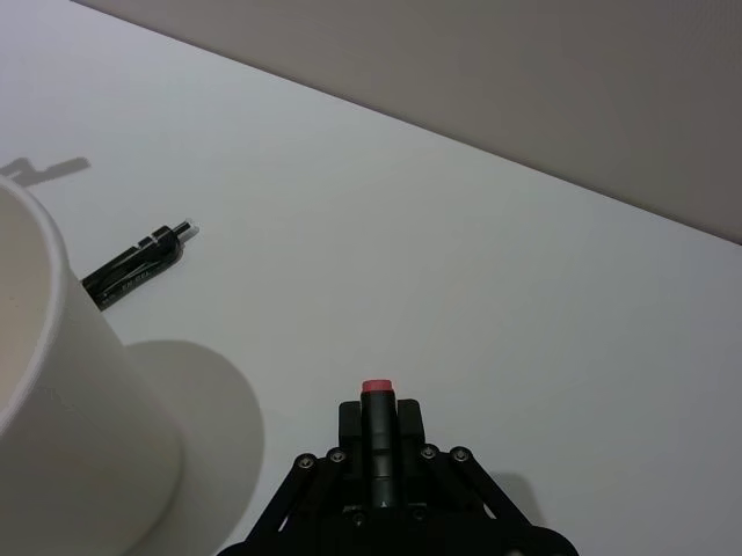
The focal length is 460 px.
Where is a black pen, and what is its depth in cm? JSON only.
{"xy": [158, 251], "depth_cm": 22.0}
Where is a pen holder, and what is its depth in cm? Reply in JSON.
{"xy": [91, 446], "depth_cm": 9.8}
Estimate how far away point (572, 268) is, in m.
0.23
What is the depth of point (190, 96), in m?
0.29
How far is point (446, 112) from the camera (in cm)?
26.8
